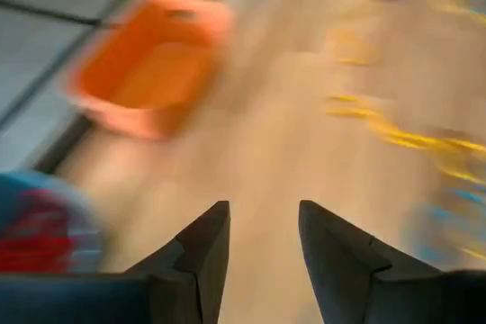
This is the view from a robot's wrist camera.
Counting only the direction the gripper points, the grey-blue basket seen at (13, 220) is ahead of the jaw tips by 0.11 m.
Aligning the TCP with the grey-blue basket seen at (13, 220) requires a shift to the left.
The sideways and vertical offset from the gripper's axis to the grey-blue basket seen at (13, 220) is 0.19 m left and 0.07 m down.
